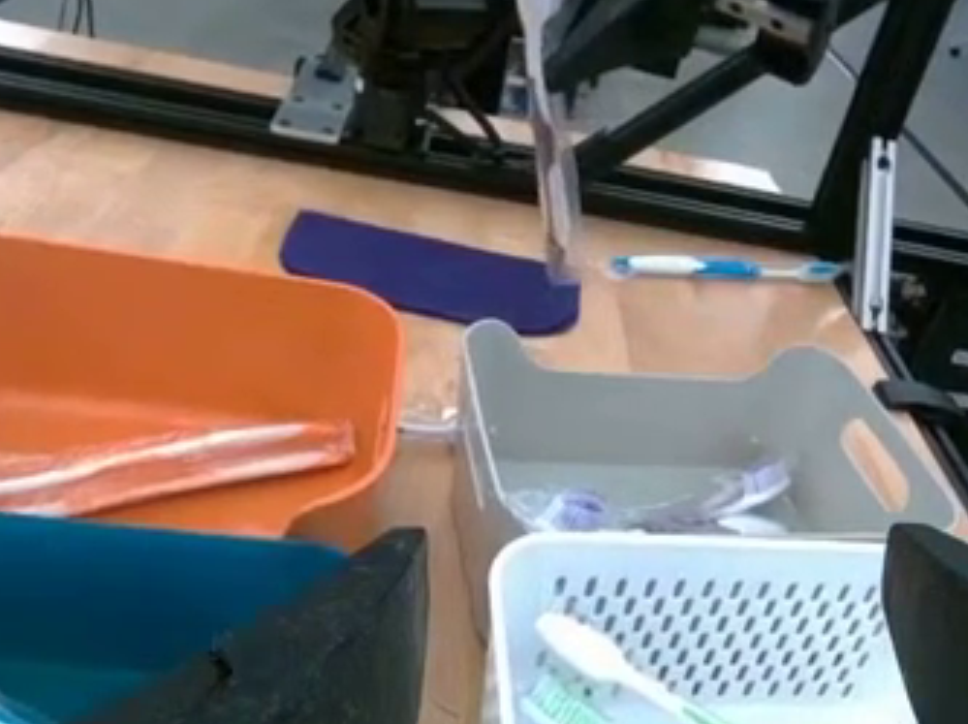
- vertical gripper-frame offset to the toothbrush at 579,644? (Unit: cm) Answer in JSON. Use signs: + is up.
- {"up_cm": -12.5}
- If the end effector should aim straight at the white slotted tray at 742,617, what in-plane move is needed? (Unit: cm) Answer in JSON. Positive means right and up.
- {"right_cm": 5.1, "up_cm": -13.1}
- how far to strafe and how far to raise or lower to aim at the blue bin at 71,606
(Unit: cm) Answer in JSON. Positive means right and up.
- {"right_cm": -17.3, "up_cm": -11.5}
- The grey tray at 632,437 is how far from the camera? (Unit: cm) Answer in JSON.
- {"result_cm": 47.5}
- Would a 10cm advance of the TCP along its approach vector fall short of the white slotted tray at 742,617? Answer in JSON.
- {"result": true}
